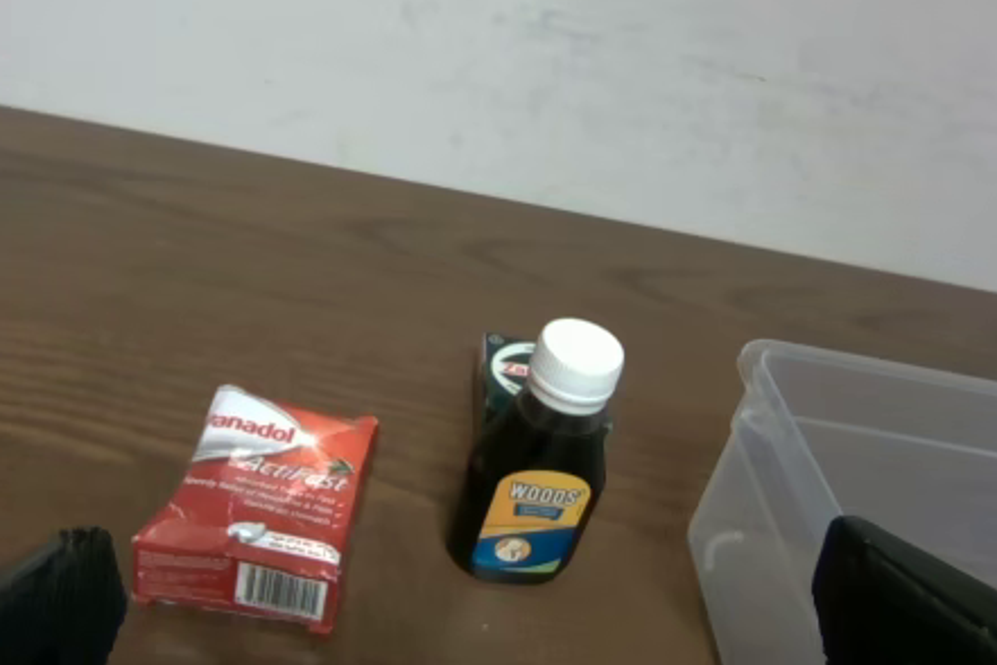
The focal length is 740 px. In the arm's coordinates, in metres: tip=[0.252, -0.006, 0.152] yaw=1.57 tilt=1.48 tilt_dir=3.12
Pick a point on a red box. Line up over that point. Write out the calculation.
Red box: pixel (261, 503)
Spot straight below the gripper: below the image
Gap right in the image: about -0.039 m
Gap up in the image: about 0.119 m
Image right, in the arm's axes = (cos(yaw), sin(yaw)) = (cos(1.57), sin(1.57)) = (0.001, 1.000)
Image up, in the arm's axes = (-sin(yaw), cos(yaw)) = (-1.000, 0.001)
Move = gap right * image right + gap up * image up = -0.039 * (0.001, 1.000) + 0.119 * (-1.000, 0.001) = (-0.119, -0.039) m
Goal = tip + move = (0.252, -0.006) + (-0.119, -0.039) = (0.133, -0.045) m
Length of the move = sqrt((-0.119)^2 + (-0.039)^2) = 0.125 m
Lined up to begin with (within 0.02 m)? 0.125 >= 0.02, so no
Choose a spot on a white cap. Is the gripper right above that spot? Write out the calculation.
White cap: pixel (577, 365)
Spot straight below the gripper: below the image
Gap right in the image: about 0.056 m
Gap up in the image: about 0.133 m
Image right, in the arm's axes = (cos(yaw), sin(yaw)) = (cos(1.57), sin(1.57)) = (0.001, 1.000)
Image up, in the arm's axes = (-sin(yaw), cos(yaw)) = (-1.000, 0.001)
Move = gap right * image right + gap up * image up = 0.056 * (0.001, 1.000) + 0.133 * (-1.000, 0.001) = (-0.133, 0.056) m
Goal = tip + move = (0.252, -0.006) + (-0.133, 0.056) = (0.119, 0.050) m
Length of the move = sqrt((-0.133)^2 + 0.056^2) = 0.144 m
Lined up (within 0.02 m)? 0.144 >= 0.02, so no
